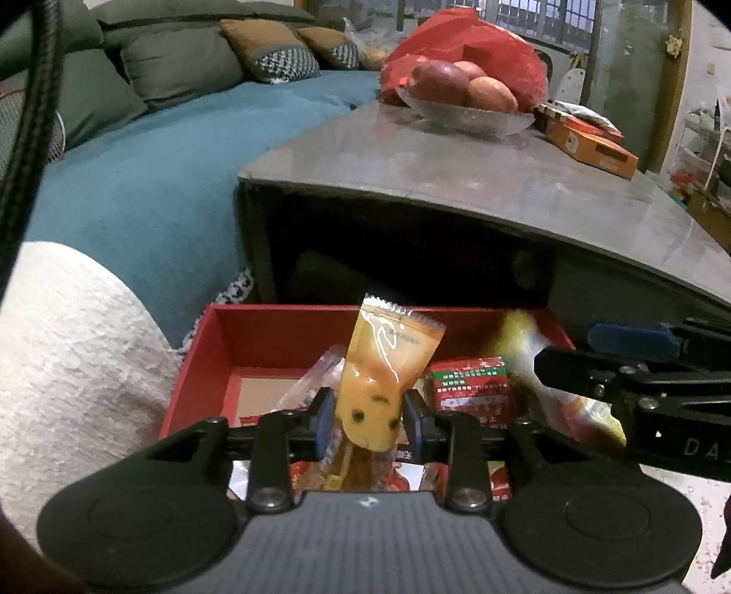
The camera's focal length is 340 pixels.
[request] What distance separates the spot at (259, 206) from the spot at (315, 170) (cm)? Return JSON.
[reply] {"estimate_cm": 5.6}
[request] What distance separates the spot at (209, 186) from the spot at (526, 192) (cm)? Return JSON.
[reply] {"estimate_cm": 26.7}
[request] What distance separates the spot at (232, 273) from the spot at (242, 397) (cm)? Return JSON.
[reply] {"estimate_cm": 10.2}
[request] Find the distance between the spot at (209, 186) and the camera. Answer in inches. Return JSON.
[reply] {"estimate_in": 9.3}
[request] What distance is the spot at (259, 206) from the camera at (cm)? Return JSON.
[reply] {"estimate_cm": 26.4}
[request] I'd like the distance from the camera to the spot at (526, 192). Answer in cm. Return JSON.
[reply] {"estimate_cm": 26.4}
